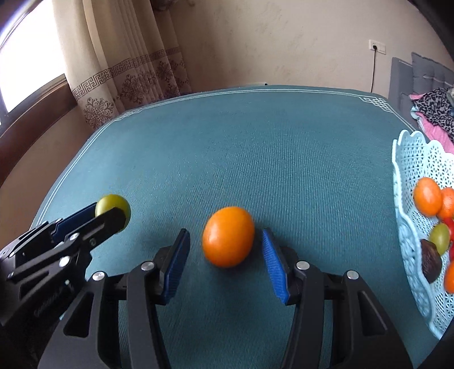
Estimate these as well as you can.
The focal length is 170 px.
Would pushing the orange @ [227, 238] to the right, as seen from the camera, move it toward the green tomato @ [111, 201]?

No

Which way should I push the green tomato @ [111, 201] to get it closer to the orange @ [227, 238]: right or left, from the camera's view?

Right

